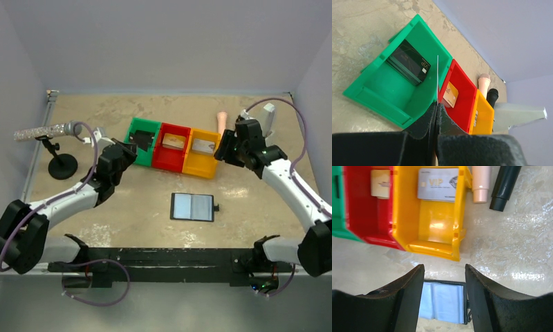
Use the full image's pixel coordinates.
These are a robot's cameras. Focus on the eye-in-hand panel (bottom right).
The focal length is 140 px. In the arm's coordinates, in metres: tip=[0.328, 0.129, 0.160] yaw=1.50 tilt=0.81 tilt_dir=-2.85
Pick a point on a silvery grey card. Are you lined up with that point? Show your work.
Silvery grey card: at (437, 183)
Where the gripper would land, going straight down: (469, 251)
Error right in the image ≈ -0.054 m
Error up in the image ≈ 0.128 m
Image right, in the arm's axes = (cos(yaw), sin(yaw)) = (cos(1.50), sin(1.50)) = (0.071, 0.997)
Image up, in the arm's axes = (-sin(yaw), cos(yaw)) = (-0.997, 0.071)
Move = error right · image right + error up · image up = -0.054 · (0.071, 0.997) + 0.128 · (-0.997, 0.071) = (-0.131, -0.045) m
Goal = tip + move = (0.328, 0.129) + (-0.131, -0.045) = (0.197, 0.084) m
Length of the move = √((-0.131)² + (-0.045)²) = 0.139 m
Lined up (within 0.02 m)? 0.139 ≥ 0.02, so no
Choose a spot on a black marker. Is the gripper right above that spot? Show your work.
Black marker: at (505, 187)
Where the gripper would land, going straight down: (469, 251)
Error right in the image ≈ 0.062 m
Error up in the image ≈ 0.112 m
Image right, in the arm's axes = (cos(yaw), sin(yaw)) = (cos(1.50), sin(1.50)) = (0.071, 0.997)
Image up, in the arm's axes = (-sin(yaw), cos(yaw)) = (-0.997, 0.071)
Move = error right · image right + error up · image up = 0.062 · (0.071, 0.997) + 0.112 · (-0.997, 0.071) = (-0.107, 0.070) m
Goal = tip + move = (0.328, 0.129) + (-0.107, 0.070) = (0.221, 0.199) m
Length of the move = √((-0.107)² + 0.070²) = 0.128 m
Lined up (within 0.02 m)? 0.128 ≥ 0.02, so no
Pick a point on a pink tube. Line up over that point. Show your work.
Pink tube: at (481, 183)
Where the gripper would land, going straight down: (469, 251)
Error right in the image ≈ 0.024 m
Error up in the image ≈ 0.121 m
Image right, in the arm's axes = (cos(yaw), sin(yaw)) = (cos(1.50), sin(1.50)) = (0.071, 0.997)
Image up, in the arm's axes = (-sin(yaw), cos(yaw)) = (-0.997, 0.071)
Move = error right · image right + error up · image up = 0.024 · (0.071, 0.997) + 0.121 · (-0.997, 0.071) = (-0.119, 0.033) m
Goal = tip + move = (0.328, 0.129) + (-0.119, 0.033) = (0.209, 0.162) m
Length of the move = √((-0.119)² + 0.033²) = 0.123 m
Lined up already (within 0.02 m)? 0.123 ≥ 0.02, so no
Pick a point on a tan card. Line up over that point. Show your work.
Tan card: at (380, 183)
Where the gripper would land, going straight down: (469, 251)
Error right in the image ≈ -0.190 m
Error up in the image ≈ 0.146 m
Image right, in the arm's axes = (cos(yaw), sin(yaw)) = (cos(1.50), sin(1.50)) = (0.071, 0.997)
Image up, in the arm's axes = (-sin(yaw), cos(yaw)) = (-0.997, 0.071)
Move = error right · image right + error up · image up = -0.190 · (0.071, 0.997) + 0.146 · (-0.997, 0.071) = (-0.159, -0.179) m
Goal = tip + move = (0.328, 0.129) + (-0.159, -0.179) = (0.169, -0.050) m
Length of the move = √((-0.159)² + (-0.179)²) = 0.239 m
Lined up already (within 0.02 m)? 0.239 ≥ 0.02, so no
